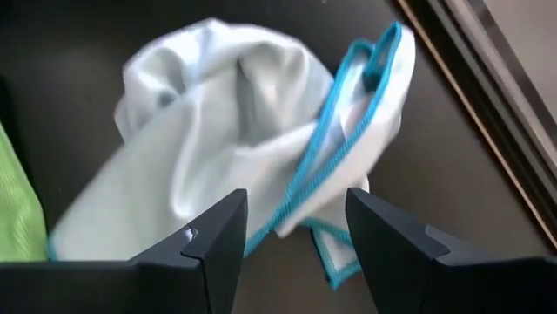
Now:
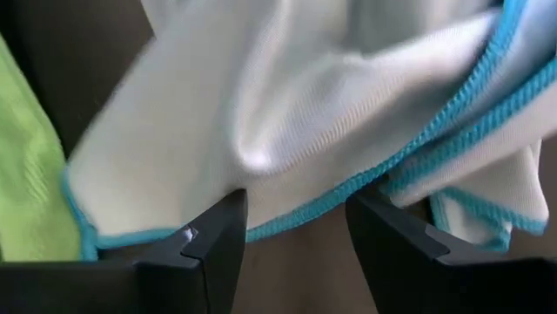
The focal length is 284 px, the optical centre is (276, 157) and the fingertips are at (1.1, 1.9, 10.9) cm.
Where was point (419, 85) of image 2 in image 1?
[280, 161]
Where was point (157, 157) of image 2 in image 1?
[121, 218]
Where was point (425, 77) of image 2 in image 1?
[283, 156]
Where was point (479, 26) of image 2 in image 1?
[309, 128]
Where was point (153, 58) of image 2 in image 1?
[121, 157]
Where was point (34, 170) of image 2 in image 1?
[20, 232]
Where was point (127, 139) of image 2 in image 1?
[99, 207]
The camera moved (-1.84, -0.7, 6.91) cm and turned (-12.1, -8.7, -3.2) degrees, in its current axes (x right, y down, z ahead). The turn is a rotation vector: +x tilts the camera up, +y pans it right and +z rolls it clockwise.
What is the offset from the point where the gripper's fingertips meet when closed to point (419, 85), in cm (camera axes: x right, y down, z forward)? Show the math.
Same point in image 1: (280, 161)
Lens distortion: small
With the camera's turn undone = (280, 161) rotated by (12.1, 8.7, 3.2) degrees = (326, 101)
Shift in x = 326 − 419 = -93 px
Pixels from centre = 326 − 276 = 50 px
Depth = (focal length × move right − pixels from centre × move ahead) / shift = (284 × (-1.84) − 50 × 6.91) / (-93) = (-522.56 − 345.5) / (-93) = -868.06 / (-93) = 9.3 cm
Right of the camera = (x − centre x) × depth / focal length = (419 − 276) × 9.3 / 284 = 4.7 cm
Down from the camera = (y − centre y) × depth / focal length = (85 − 157) × 9.3 / 284 = -2.4 cm
From the fingertips = (right, down, depth) − fingertips = (4.7, -2.4, 9.3) − (1.1, 1.9, 10.9) = (3.6, -4.3, -1.6) cm
Between the fingers? no
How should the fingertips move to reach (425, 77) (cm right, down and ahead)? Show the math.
Same point in image 1: (283, 156)
Lens distortion: small
With the camera's turn undone = (283, 156) rotated by (12.1, 8.7, 3.2) degrees = (329, 96)
Shift in x = 329 − 425 = -96 px
Pixels from centre = 329 − 276 = 53 px
Depth = (focal length × move right − pixels from centre × move ahead) / shift = (284 × (-1.84) − 53 × 6.91) / (-96) = (-522.56 − 366.23) / (-96) = -888.79 / (-96) = 9.3 cm
Right of the camera = (x − centre x) × depth / focal length = (425 − 276) × 9.3 / 284 = 4.9 cm
Down from the camera = (y − centre y) × depth / focal length = (77 − 157) × 9.3 / 284 = -2.6 cm
From the fingertips = (right, down, depth) − fingertips = (4.9, -2.6, 9.3) − (1.1, 1.9, 10.9) = (3.8, -4.5, -1.6) cm
Between the fingers? no
